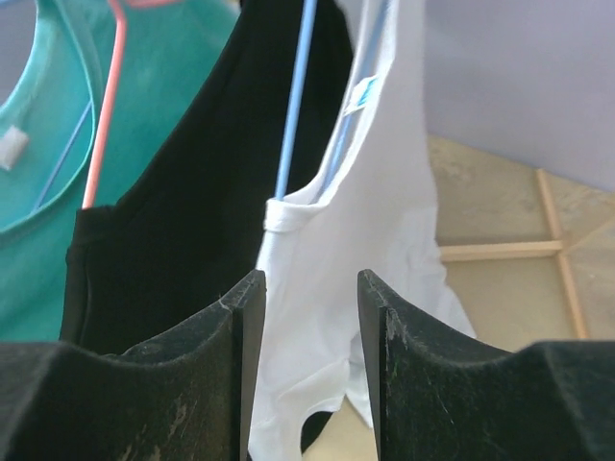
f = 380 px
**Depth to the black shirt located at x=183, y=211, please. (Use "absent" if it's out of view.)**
230mm.

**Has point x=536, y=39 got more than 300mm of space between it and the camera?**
Yes.

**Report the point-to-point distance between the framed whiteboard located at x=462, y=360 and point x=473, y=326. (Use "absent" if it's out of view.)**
absent

